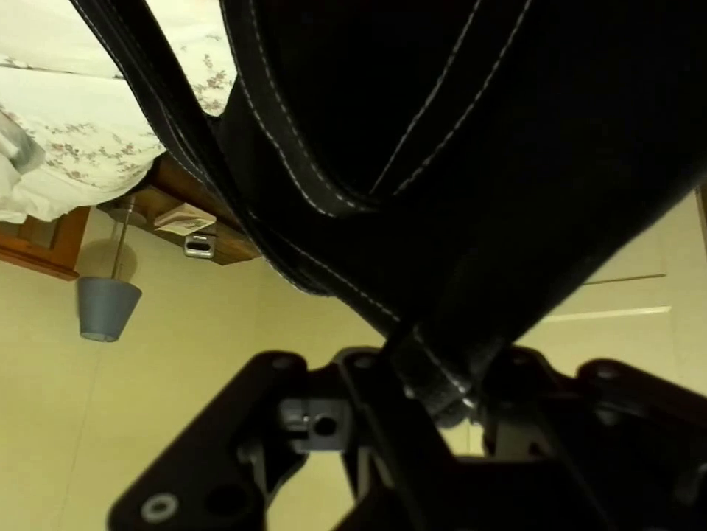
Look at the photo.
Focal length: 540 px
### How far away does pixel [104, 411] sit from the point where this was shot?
around 5.6 feet

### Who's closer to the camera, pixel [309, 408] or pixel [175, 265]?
pixel [309, 408]

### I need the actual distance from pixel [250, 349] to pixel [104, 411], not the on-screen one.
around 2.1 feet

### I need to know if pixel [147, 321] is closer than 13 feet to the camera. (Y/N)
Y

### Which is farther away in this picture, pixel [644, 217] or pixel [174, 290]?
pixel [174, 290]

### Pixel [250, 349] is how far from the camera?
around 7.3 feet

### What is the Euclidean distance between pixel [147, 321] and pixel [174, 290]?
around 0.5 feet

